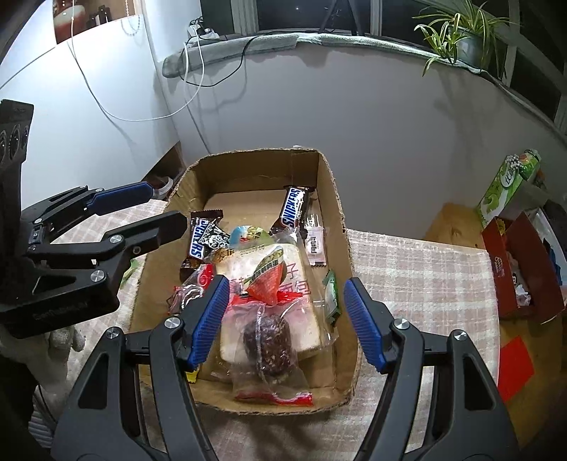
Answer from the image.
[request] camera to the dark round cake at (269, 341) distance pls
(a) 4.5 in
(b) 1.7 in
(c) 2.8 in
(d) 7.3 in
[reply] (a)
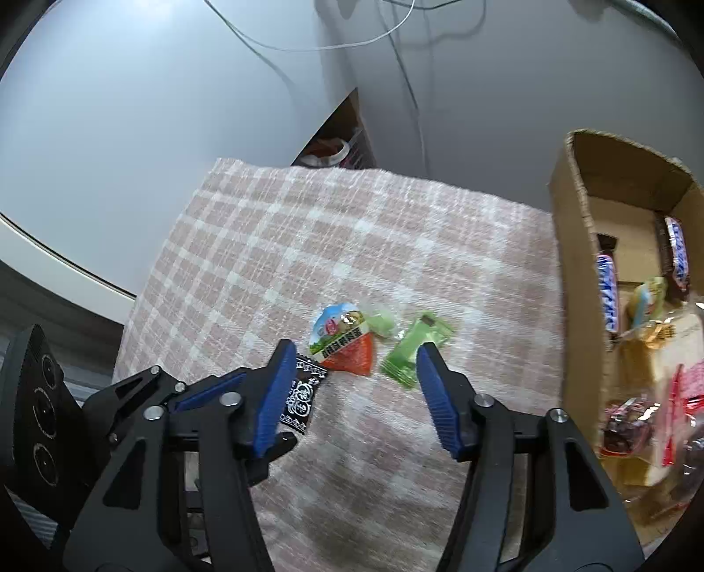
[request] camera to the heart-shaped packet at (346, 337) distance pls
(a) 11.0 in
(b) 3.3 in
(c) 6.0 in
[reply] (c)
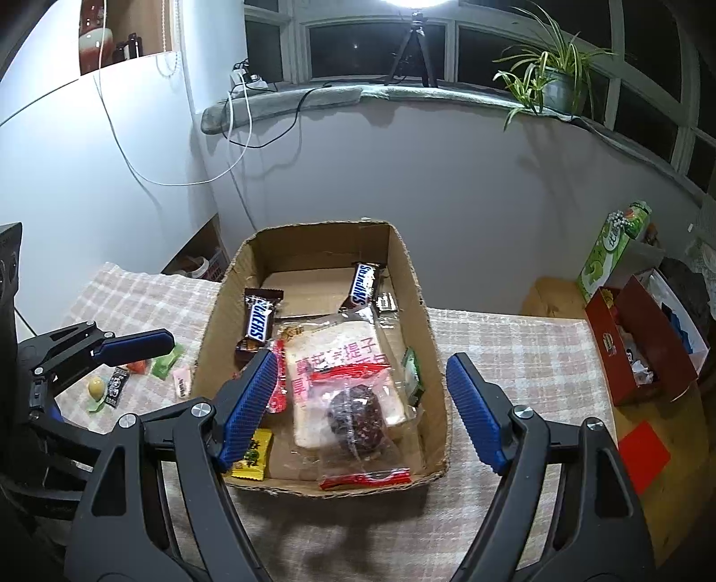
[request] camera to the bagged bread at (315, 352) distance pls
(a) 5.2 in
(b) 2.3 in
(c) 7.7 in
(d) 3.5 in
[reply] (c)
